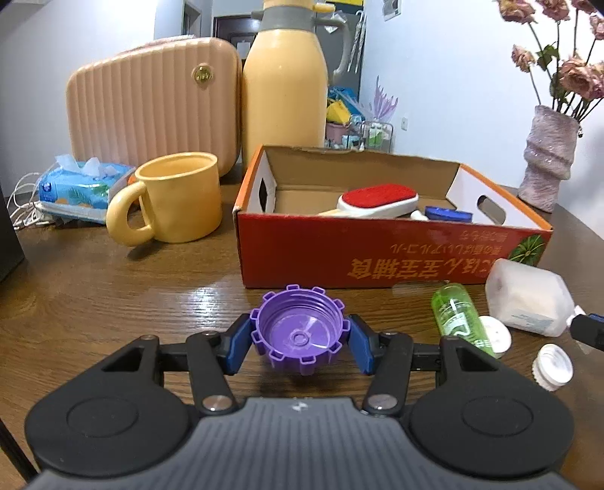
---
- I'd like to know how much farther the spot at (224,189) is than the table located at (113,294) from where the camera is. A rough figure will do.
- 206 mm
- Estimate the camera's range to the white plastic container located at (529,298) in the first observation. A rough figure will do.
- 178 mm
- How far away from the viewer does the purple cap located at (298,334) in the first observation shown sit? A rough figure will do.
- 150 mm
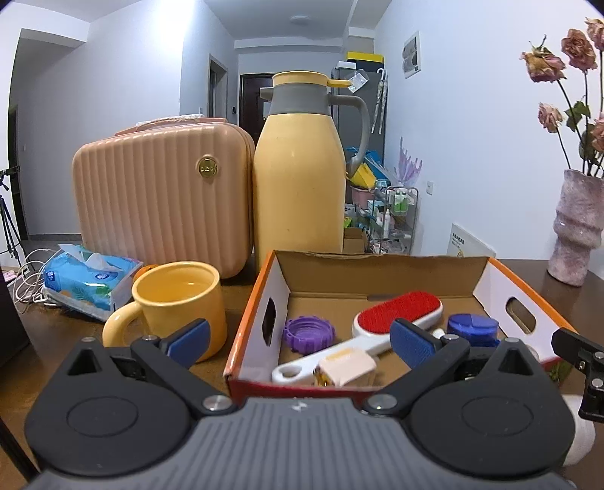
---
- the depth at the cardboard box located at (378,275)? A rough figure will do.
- 375 mm
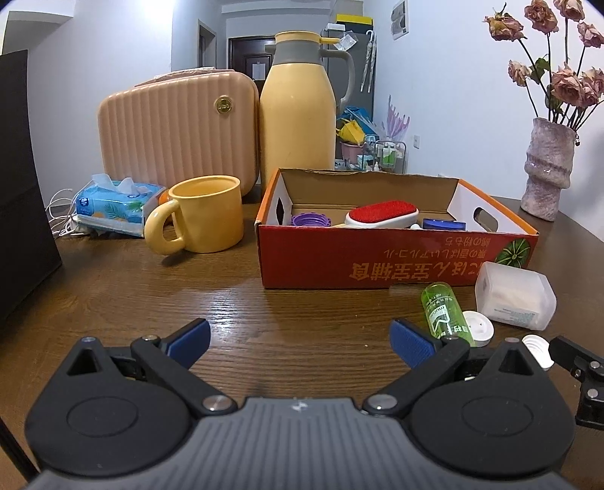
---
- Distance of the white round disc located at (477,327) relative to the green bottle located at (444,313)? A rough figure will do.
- 48 mm
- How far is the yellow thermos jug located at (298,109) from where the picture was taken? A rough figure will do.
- 419 mm
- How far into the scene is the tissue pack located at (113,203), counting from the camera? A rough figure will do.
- 347 mm
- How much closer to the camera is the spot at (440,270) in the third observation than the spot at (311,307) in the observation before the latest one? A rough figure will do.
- 96 mm
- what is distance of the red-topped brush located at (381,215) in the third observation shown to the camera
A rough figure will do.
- 374 mm
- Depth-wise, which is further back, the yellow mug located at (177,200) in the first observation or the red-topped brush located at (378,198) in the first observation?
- the red-topped brush
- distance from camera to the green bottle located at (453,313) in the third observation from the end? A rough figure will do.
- 179 mm
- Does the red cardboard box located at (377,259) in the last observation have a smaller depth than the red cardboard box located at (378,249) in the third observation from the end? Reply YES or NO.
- NO
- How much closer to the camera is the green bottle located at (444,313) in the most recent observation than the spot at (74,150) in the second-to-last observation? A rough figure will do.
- 2050 mm
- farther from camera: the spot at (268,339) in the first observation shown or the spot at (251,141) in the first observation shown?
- the spot at (251,141) in the first observation shown
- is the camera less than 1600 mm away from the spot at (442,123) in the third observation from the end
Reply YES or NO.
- YES
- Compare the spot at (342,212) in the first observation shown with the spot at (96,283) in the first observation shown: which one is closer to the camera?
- the spot at (96,283) in the first observation shown
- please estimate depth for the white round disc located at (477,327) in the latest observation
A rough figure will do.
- 214 mm
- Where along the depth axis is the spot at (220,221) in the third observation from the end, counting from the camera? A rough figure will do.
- 319 mm
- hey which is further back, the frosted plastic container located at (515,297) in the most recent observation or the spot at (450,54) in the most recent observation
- the spot at (450,54) in the most recent observation
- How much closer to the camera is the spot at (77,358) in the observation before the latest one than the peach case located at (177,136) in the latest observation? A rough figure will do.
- 349 mm
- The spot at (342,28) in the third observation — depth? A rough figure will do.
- 2238 mm
